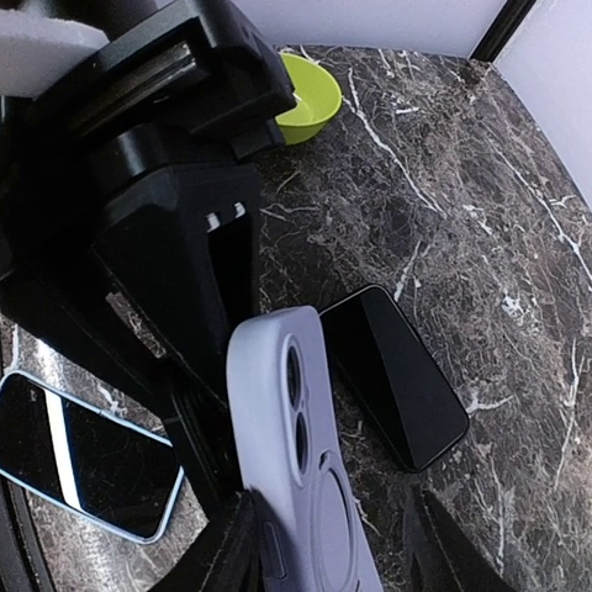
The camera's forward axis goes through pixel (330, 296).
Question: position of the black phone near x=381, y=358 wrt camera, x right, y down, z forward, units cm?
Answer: [4.1, 4.9, 33.0]

